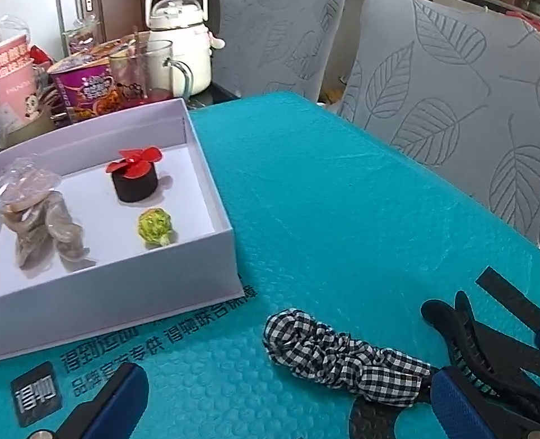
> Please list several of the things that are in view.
Open box, checked fabric item, teal surface, white kettle, glass mug, purple tub
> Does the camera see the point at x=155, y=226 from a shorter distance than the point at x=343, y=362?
Nope.
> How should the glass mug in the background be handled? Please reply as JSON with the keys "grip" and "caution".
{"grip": "Hold it gently by the handle or around the body.", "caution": "Avoid knocking it against nearby items, as glass may break."}
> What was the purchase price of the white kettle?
The photo cannot show that.
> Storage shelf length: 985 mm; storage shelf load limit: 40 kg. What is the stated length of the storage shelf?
985 mm
